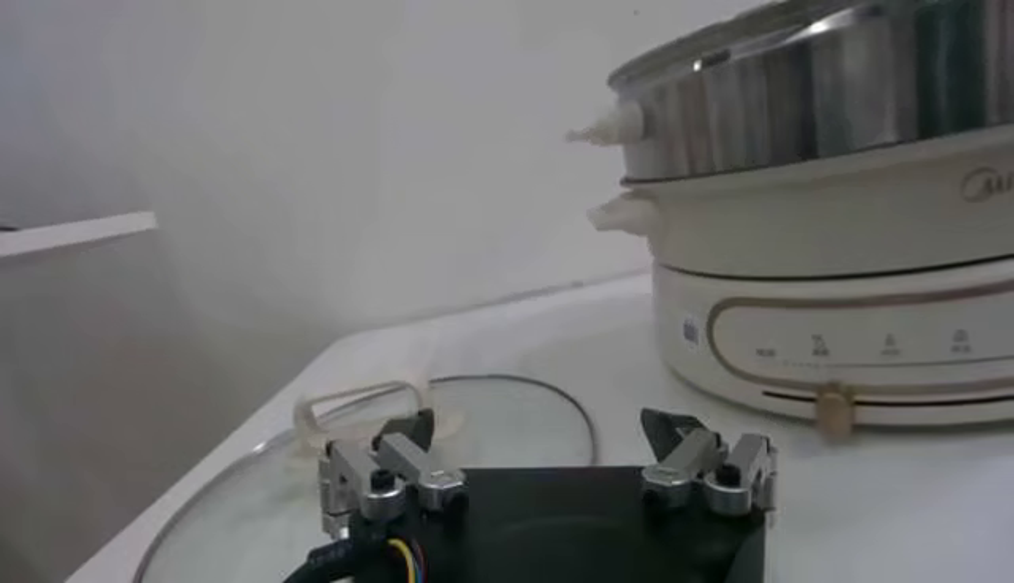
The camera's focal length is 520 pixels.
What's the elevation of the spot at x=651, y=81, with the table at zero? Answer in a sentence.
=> The spot at x=651, y=81 is 0.209 m above the table.
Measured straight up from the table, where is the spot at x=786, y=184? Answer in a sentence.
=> Measured up from the table, the spot at x=786, y=184 is at 0.143 m.
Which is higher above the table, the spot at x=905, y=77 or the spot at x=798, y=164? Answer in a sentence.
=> Of the spot at x=905, y=77 and the spot at x=798, y=164, the spot at x=905, y=77 is higher.
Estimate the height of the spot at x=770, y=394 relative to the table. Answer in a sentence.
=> The spot at x=770, y=394 is 0.028 m above the table.
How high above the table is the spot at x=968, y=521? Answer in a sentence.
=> The spot at x=968, y=521 is 0.000 m above the table.
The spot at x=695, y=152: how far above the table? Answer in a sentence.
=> The spot at x=695, y=152 is 0.165 m above the table.
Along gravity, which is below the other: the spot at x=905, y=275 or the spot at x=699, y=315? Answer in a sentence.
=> Of the spot at x=905, y=275 and the spot at x=699, y=315, the spot at x=699, y=315 is lower.
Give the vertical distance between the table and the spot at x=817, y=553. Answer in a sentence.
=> The spot at x=817, y=553 is 0.000 m above the table.
